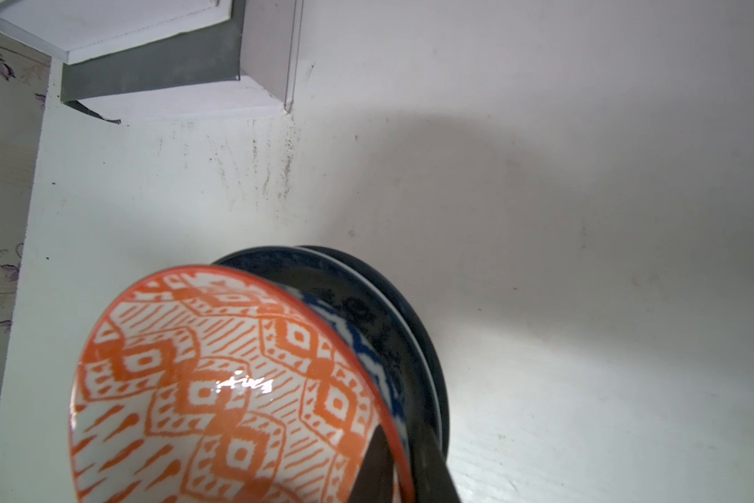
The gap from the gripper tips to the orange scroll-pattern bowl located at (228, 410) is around 3 in.
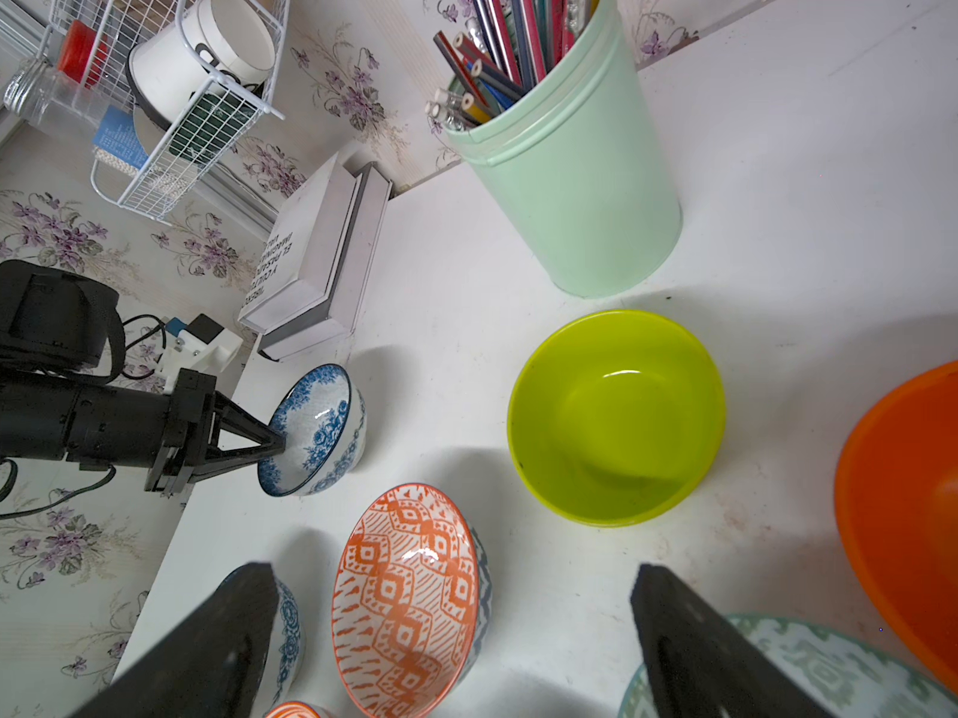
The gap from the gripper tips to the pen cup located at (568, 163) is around 8 in.
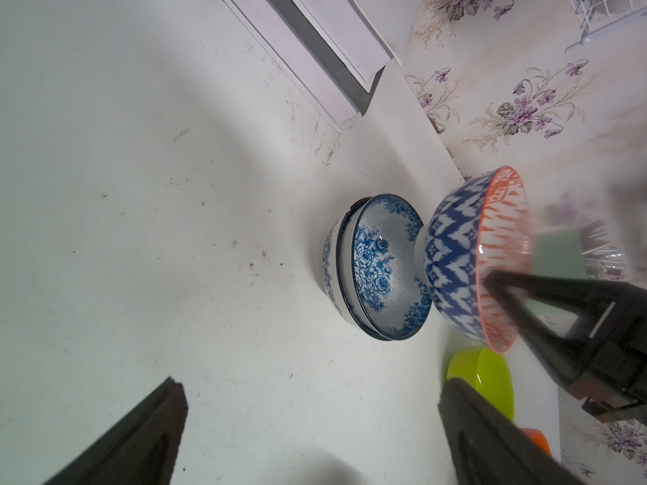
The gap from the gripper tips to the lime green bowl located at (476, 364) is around 13 in.
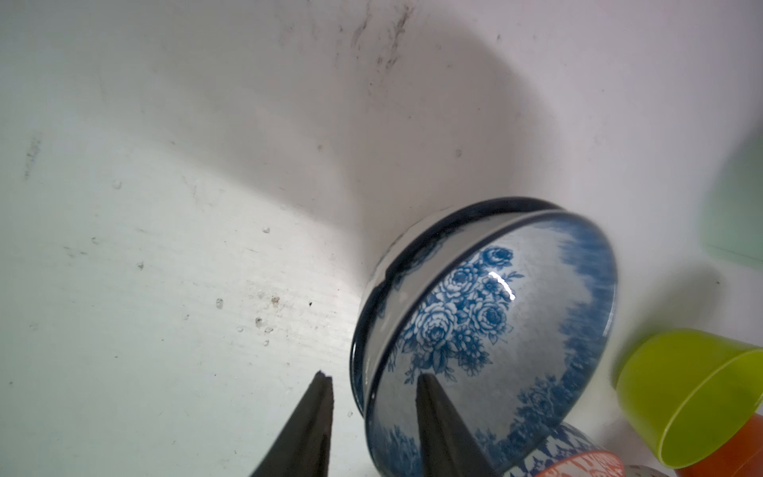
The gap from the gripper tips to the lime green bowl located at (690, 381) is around 10 in.
